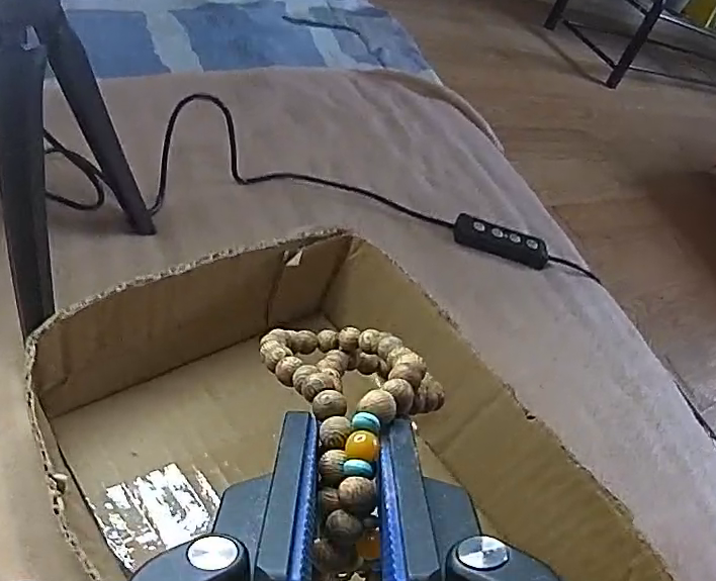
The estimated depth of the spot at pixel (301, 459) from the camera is 10.2 centimeters.
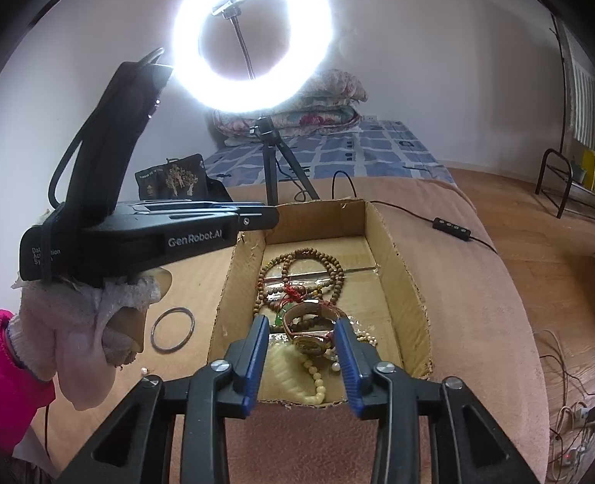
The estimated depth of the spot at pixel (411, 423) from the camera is 4.6 centimeters.
